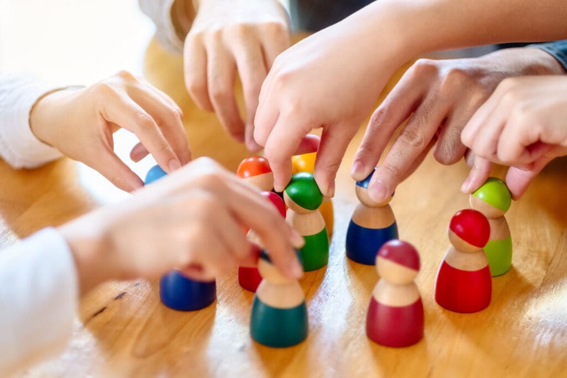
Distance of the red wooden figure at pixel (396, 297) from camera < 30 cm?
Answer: no
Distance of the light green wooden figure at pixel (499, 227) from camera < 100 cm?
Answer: yes
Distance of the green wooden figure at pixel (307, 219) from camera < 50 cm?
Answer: no
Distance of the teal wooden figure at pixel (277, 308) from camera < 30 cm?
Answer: no
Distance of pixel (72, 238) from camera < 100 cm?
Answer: yes
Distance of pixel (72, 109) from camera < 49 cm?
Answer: no
